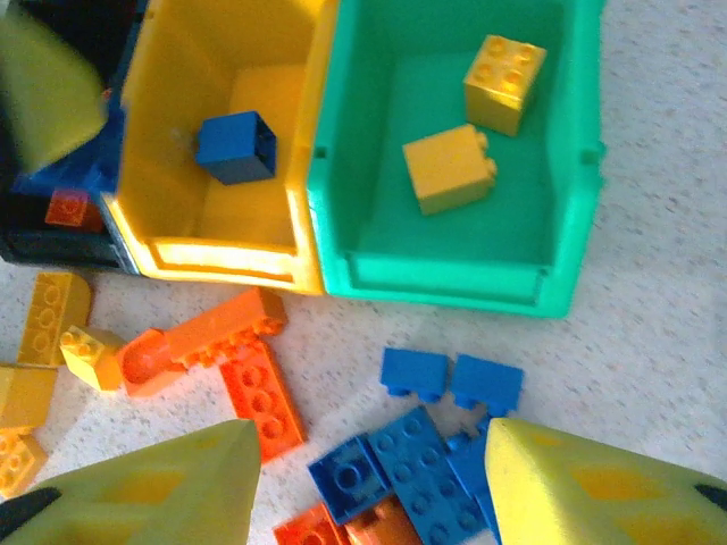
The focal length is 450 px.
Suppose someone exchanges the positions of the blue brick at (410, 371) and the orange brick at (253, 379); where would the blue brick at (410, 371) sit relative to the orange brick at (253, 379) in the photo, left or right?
Left
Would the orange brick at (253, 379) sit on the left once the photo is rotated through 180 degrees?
No
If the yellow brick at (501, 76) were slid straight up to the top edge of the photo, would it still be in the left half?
No
